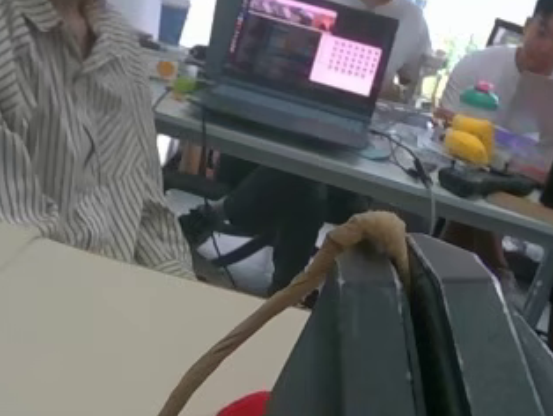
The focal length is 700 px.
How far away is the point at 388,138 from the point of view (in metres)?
1.240

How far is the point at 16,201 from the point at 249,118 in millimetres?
425

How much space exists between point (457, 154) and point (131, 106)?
1.771 feet

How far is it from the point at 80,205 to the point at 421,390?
926 millimetres

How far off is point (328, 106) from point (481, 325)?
3.970 feet

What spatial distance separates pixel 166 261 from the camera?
106.8 cm

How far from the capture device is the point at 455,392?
0.211ft

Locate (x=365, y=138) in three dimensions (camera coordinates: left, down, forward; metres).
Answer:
(-0.150, -0.116, 1.155)

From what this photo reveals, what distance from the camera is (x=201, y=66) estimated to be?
131.4cm

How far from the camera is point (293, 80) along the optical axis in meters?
1.263

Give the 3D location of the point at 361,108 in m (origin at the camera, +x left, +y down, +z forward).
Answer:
(-0.156, -0.180, 1.257)

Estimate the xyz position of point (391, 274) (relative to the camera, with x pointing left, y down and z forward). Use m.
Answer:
(-0.013, 0.008, 0.079)

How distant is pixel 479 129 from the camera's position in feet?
3.854

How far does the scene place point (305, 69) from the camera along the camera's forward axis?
125.6cm

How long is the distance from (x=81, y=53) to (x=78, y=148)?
124mm

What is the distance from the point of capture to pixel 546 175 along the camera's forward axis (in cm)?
123.2

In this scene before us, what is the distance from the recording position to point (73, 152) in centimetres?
91.0
